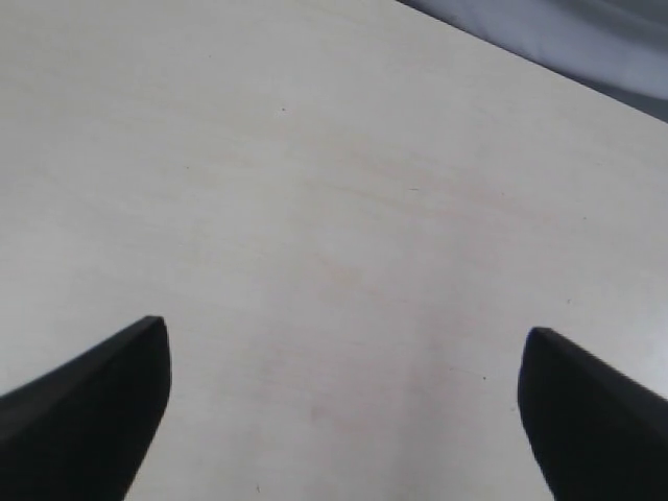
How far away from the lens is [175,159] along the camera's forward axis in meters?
0.391

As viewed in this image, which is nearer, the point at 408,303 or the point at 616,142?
the point at 408,303

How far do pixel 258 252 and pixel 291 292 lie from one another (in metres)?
0.040

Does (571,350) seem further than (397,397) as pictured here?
No

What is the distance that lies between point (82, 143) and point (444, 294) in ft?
0.993

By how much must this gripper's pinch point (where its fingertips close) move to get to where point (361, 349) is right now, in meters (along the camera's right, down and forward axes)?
(0.020, 0.058, 0.276)

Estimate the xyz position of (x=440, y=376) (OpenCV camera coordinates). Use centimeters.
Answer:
(8.6, 11.6, 41.1)

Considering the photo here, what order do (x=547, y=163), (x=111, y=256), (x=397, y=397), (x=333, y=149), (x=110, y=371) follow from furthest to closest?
(x=547, y=163)
(x=333, y=149)
(x=397, y=397)
(x=111, y=256)
(x=110, y=371)

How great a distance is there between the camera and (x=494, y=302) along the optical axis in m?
0.446

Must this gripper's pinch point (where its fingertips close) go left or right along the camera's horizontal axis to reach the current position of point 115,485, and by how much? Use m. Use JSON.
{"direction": "left", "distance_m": 0.042}

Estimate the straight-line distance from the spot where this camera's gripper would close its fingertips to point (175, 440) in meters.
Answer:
0.262

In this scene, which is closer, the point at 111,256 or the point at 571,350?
the point at 571,350

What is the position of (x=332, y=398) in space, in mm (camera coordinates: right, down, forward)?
(0, 123, 378)

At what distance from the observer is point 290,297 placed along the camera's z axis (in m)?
0.389

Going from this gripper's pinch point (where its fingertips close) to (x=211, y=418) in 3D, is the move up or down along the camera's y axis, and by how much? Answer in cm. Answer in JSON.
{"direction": "down", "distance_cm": 9.3}

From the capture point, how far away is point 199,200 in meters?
0.388

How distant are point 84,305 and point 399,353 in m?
0.230

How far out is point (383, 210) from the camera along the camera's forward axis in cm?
43.7

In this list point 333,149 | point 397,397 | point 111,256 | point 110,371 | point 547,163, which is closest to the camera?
point 110,371

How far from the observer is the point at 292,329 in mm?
383

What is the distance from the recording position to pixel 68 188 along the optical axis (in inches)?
14.21

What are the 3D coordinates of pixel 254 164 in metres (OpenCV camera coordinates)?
(-0.063, -0.053, 0.411)

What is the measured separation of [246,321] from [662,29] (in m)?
0.653

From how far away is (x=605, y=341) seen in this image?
18.61 inches

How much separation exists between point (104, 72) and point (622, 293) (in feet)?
1.622

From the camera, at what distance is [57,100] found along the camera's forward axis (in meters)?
0.375

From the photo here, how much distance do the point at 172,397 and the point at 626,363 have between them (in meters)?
0.396
